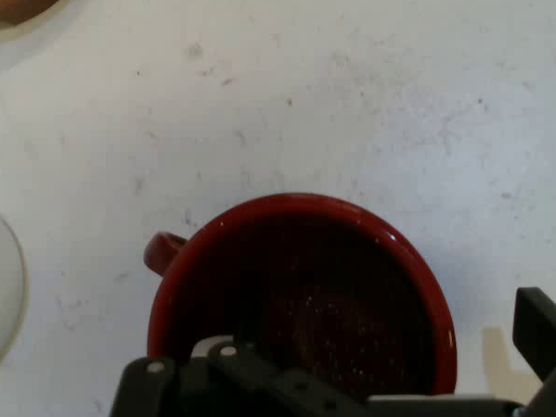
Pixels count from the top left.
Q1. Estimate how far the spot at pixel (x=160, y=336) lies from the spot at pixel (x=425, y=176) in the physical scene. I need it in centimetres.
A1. approximately 14 cm

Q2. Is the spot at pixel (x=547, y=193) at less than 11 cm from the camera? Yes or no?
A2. no

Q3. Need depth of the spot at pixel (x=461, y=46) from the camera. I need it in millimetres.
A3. approximately 261 mm

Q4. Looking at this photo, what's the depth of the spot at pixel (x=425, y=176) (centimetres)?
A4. approximately 26 cm

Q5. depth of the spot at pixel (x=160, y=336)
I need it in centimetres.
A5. approximately 19 cm

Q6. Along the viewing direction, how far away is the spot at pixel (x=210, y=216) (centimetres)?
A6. approximately 28 cm

